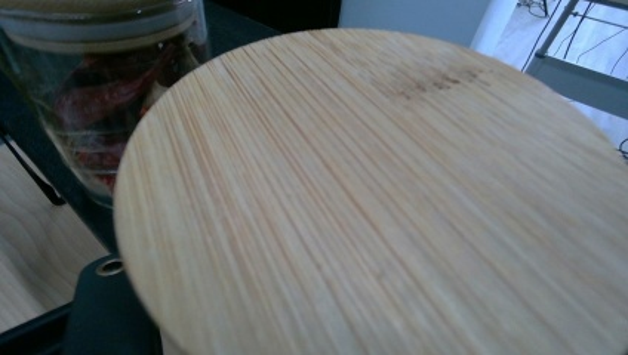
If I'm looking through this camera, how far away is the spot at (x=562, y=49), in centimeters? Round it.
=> 159 centimeters
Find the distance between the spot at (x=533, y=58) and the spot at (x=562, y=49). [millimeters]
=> 337 millimeters
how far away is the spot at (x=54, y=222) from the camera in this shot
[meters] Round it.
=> 0.37 meters
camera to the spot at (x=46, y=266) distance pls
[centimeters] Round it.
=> 33 centimeters
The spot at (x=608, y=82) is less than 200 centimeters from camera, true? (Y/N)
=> Y
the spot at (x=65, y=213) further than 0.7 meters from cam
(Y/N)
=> N
